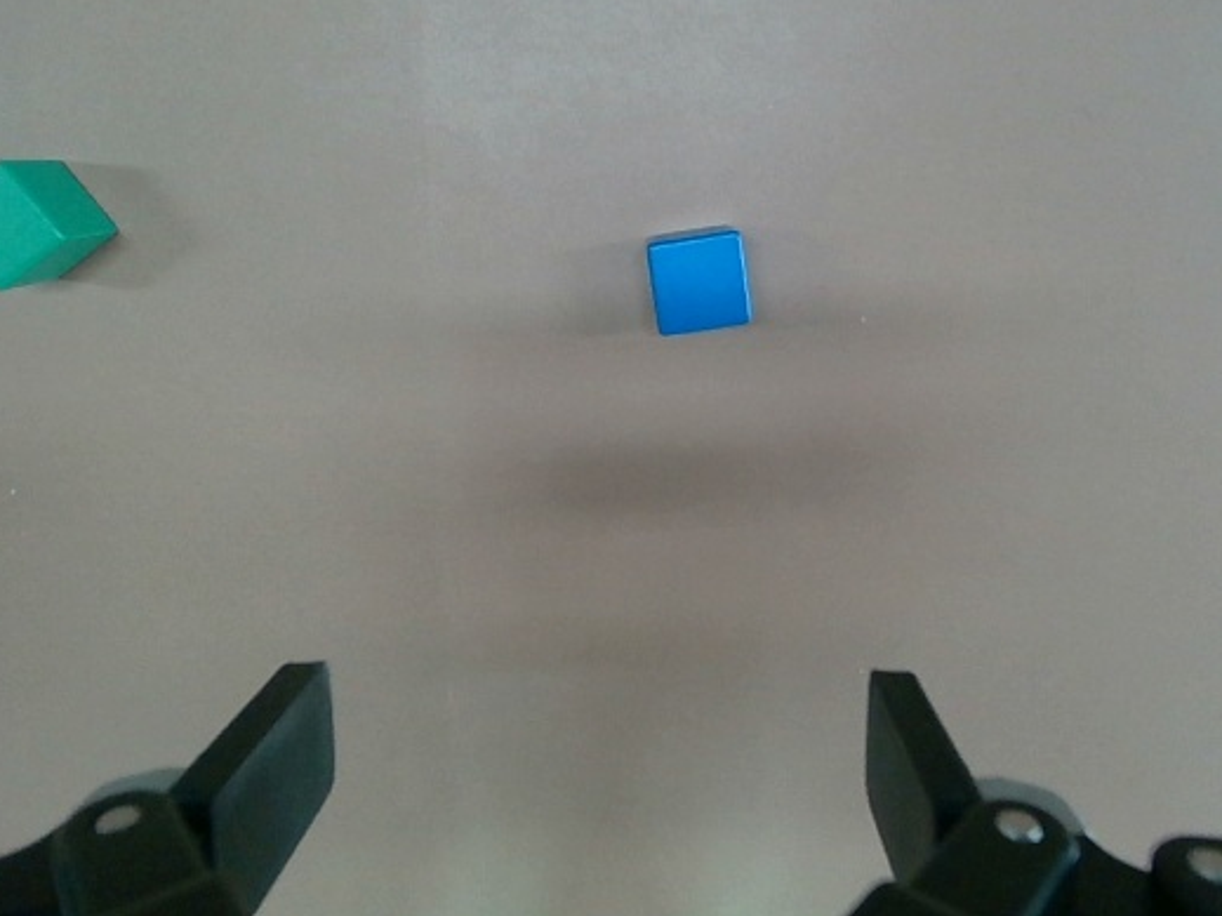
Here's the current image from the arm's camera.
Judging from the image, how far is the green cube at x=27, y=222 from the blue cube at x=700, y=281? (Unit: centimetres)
35 cm
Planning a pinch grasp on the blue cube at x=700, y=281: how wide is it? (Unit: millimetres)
49 mm
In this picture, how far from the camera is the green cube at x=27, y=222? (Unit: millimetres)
461 mm
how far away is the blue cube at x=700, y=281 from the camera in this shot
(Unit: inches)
19 in
